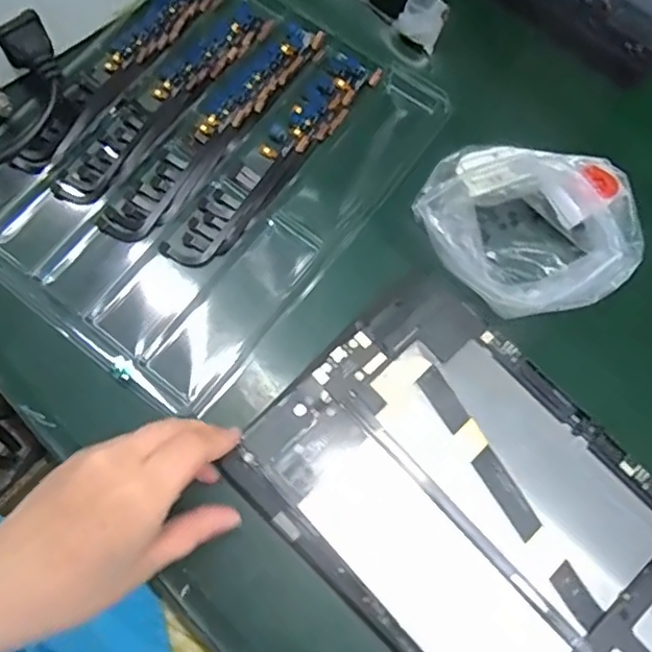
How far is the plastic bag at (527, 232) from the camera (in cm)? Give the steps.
Opposite edges: (416, 218), (639, 218)
Physical span: about 13.0 cm
Span in the image = 639 - 416 = 223 px
Focal length: about 620 px
Distance from the camera = focal length * physical span / span in the image = 620 * 13.0 / 223 = 36.1 cm
